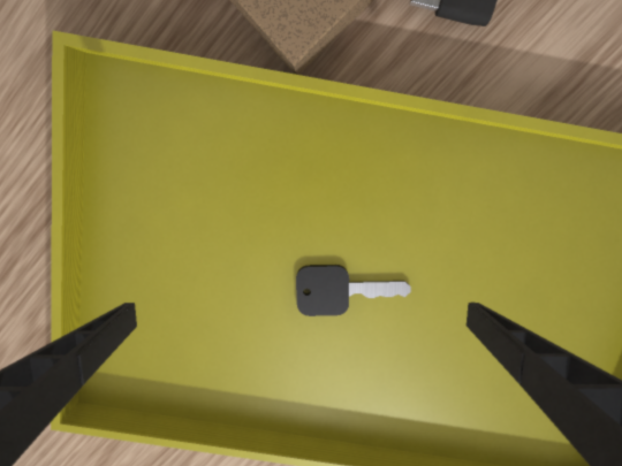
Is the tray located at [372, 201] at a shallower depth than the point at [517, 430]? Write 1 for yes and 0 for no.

1

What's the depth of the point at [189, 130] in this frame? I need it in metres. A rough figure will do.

Approx. 0.19 metres

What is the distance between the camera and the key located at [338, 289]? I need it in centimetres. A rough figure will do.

Approx. 21 centimetres

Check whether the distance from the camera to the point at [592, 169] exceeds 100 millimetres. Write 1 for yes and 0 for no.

1

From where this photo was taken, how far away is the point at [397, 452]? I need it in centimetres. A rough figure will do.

Approx. 23 centimetres

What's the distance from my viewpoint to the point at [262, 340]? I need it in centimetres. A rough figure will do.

Approx. 22 centimetres

